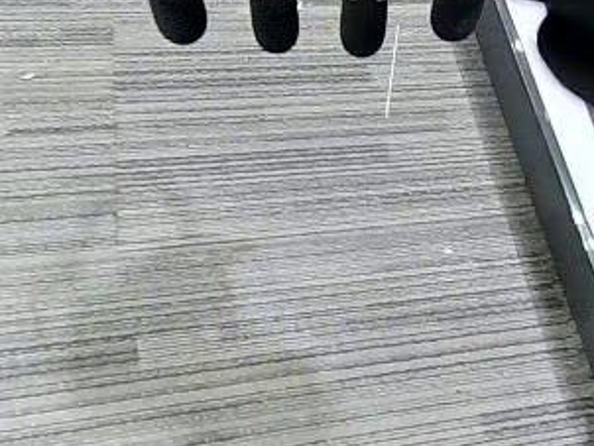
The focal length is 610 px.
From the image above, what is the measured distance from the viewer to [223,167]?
69.2 cm

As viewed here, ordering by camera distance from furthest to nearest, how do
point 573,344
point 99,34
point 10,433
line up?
point 99,34
point 573,344
point 10,433

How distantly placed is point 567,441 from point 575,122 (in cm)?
31.0

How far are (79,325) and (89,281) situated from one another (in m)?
0.043

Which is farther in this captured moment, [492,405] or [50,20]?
[50,20]

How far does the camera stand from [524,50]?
2.046ft

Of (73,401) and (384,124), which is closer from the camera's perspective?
(73,401)

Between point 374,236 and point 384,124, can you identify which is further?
point 384,124

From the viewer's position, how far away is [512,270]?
664 mm

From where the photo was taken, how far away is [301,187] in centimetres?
68.8

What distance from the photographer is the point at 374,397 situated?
1.954 feet

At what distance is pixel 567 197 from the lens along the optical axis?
558 mm

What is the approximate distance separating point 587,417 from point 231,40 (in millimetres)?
590

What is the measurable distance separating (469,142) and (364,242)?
0.195m

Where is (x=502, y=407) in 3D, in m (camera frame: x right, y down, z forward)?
(0.202, 0.181, 0.599)

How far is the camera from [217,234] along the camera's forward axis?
0.657 meters

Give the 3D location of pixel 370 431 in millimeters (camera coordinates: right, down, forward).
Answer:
(70, 193, 583)

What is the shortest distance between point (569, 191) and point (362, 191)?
0.227m

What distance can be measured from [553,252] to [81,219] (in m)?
0.503

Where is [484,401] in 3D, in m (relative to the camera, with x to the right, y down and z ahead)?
(0.184, 0.175, 0.600)

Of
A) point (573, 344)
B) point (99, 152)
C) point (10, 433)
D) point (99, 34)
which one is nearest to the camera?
point (10, 433)

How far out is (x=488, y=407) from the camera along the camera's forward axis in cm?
59.8

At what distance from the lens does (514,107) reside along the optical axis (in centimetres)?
68.2
